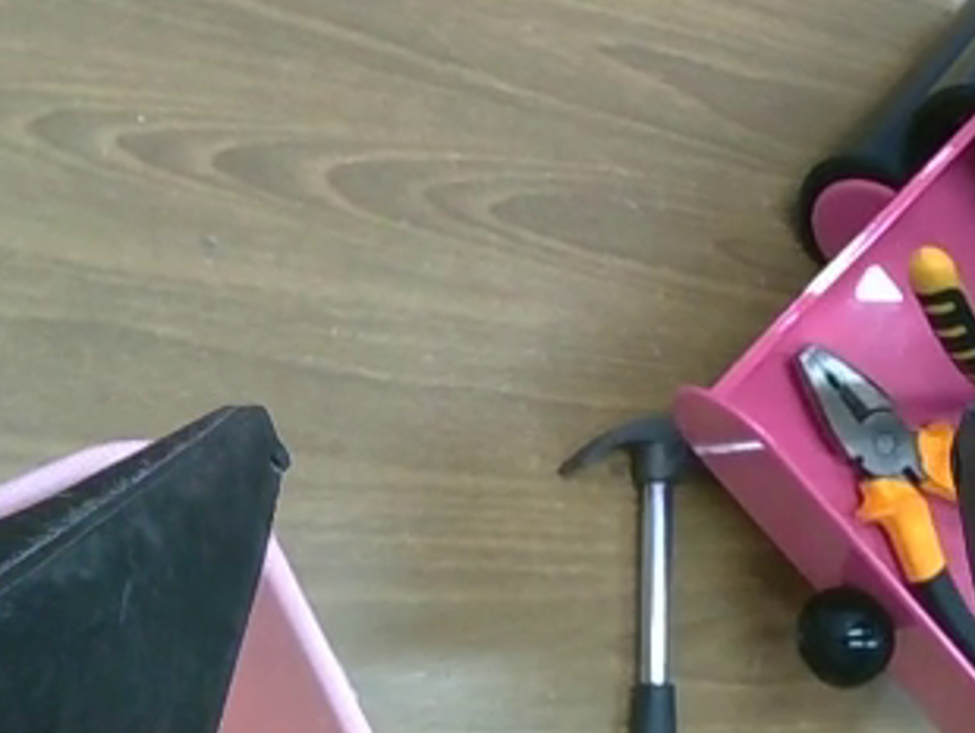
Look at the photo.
**From which side should air be blown at the black knob to move it toward the photo's middle, left or right?
[A] left [B] right**
B

**Which image half, right or left, should the arm drop a lid in so it is on the other side from the black knob?
[A] right [B] left**
B

